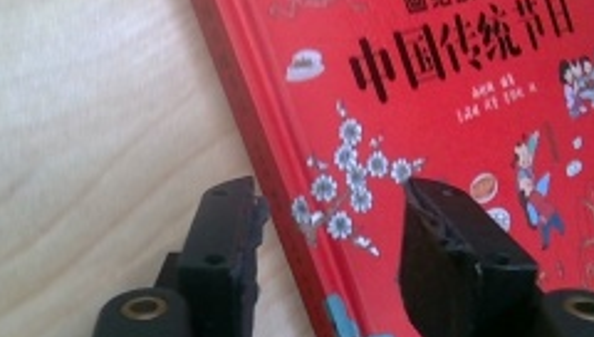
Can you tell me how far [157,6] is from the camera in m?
0.128

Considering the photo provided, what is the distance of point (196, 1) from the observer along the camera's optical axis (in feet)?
0.408

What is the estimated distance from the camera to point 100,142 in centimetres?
11.6

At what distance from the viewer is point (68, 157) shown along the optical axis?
112 millimetres

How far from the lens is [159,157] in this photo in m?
0.122

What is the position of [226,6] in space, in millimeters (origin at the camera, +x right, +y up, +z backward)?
(-15, 34, -117)

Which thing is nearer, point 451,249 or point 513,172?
point 451,249

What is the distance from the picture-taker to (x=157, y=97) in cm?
12.5

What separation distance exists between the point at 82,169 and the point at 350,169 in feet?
0.196

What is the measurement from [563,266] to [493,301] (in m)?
0.127

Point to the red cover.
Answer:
(483, 68)

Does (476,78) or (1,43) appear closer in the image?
(1,43)

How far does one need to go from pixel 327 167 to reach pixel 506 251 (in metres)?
0.053

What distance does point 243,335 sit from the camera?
0.077 metres

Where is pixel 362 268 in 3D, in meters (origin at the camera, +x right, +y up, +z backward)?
(0.015, -0.024, -0.127)

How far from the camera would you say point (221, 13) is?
11.6 centimetres

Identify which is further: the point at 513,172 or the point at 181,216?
the point at 513,172

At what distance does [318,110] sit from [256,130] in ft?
0.051
